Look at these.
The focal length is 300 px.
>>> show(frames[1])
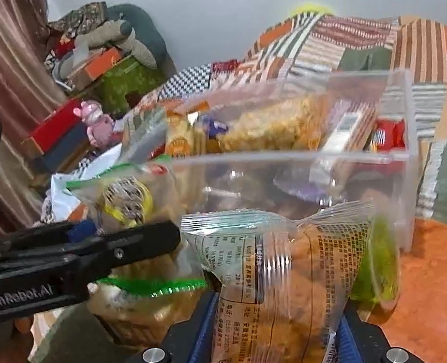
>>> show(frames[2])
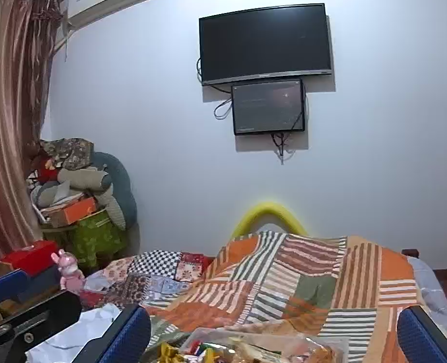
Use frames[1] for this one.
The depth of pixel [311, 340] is 9 centimeters.
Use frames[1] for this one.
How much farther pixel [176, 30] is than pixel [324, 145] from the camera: 142 centimeters.
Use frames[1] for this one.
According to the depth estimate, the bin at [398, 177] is 14 centimeters from the camera.
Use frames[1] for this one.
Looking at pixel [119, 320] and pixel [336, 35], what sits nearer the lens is pixel [119, 320].
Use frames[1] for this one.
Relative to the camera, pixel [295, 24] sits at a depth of 72 centimeters.
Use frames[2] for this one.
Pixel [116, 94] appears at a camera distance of 187 centimeters.
